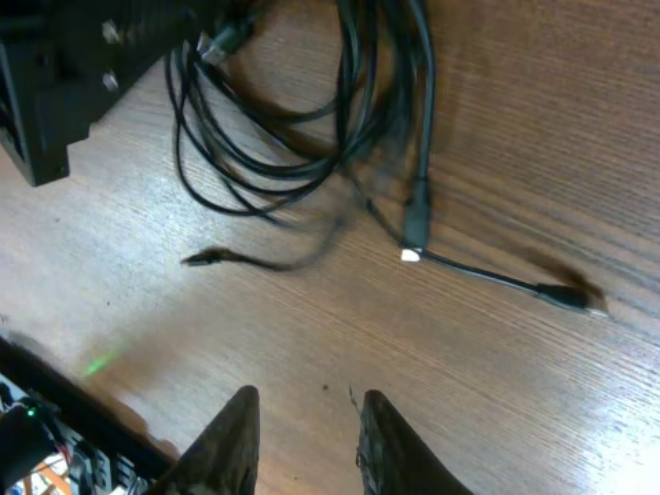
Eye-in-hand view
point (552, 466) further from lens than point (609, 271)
Yes
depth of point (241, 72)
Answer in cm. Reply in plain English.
Around 22.2 centimeters.
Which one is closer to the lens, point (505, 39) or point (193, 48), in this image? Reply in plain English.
Point (505, 39) is closest.
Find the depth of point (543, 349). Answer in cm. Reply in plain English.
It's roughly 20.7 centimeters from the lens.
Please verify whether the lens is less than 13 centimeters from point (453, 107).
No
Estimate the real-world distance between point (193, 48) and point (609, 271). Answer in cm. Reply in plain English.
Roughly 21.7 centimeters in a straight line.
